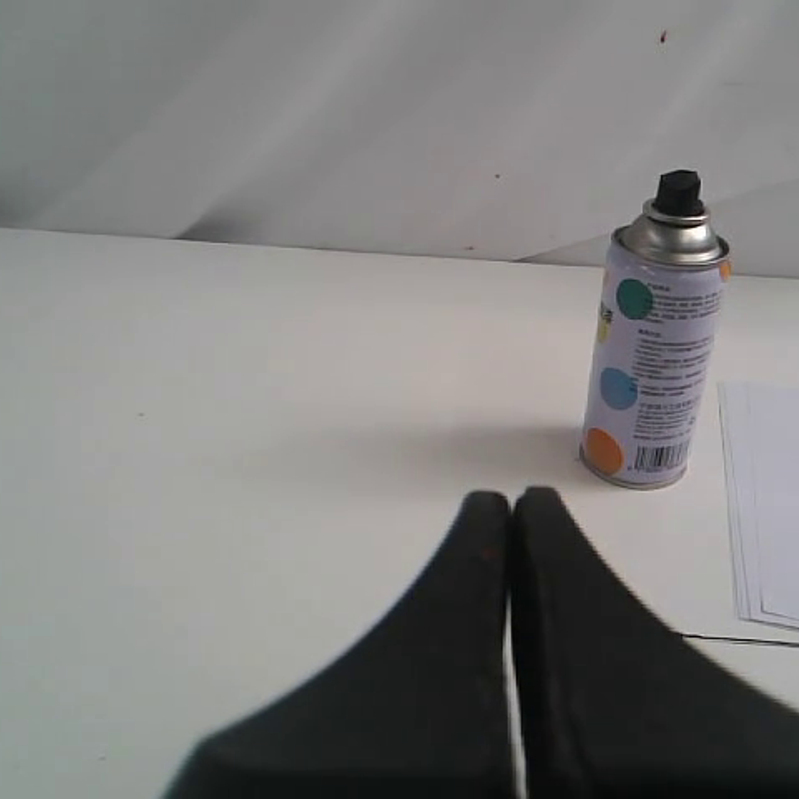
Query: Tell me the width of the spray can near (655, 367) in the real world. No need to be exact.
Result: 6 cm
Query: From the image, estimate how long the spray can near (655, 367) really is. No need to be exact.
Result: 17 cm
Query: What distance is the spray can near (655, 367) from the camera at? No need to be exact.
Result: 40 cm
